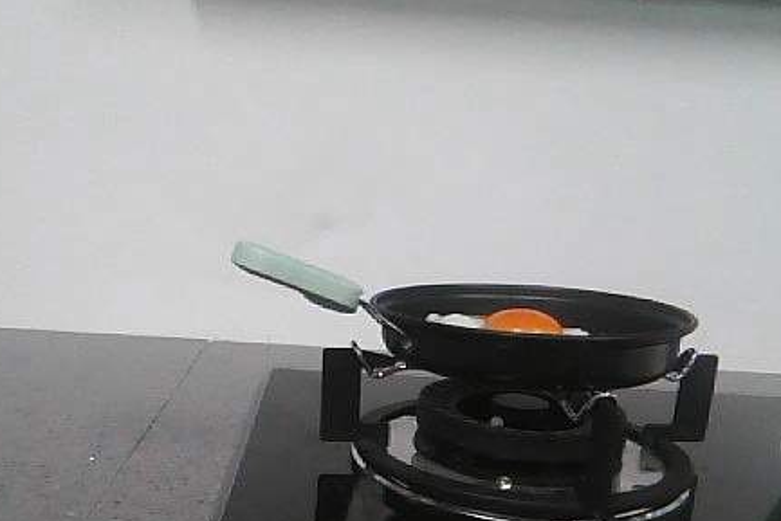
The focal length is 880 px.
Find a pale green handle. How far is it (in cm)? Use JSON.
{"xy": [334, 292], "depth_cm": 40.3}
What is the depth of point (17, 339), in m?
0.69
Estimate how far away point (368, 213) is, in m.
0.71
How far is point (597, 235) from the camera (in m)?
0.71
